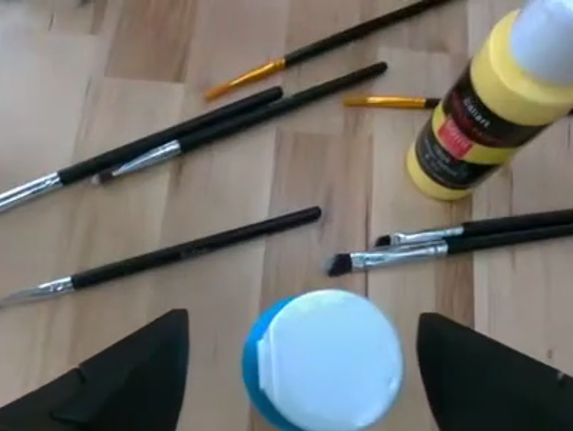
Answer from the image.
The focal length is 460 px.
How far must the fingertips go to be at the white cap at (569, 33)? Give it in inches. Digits only. 4.0
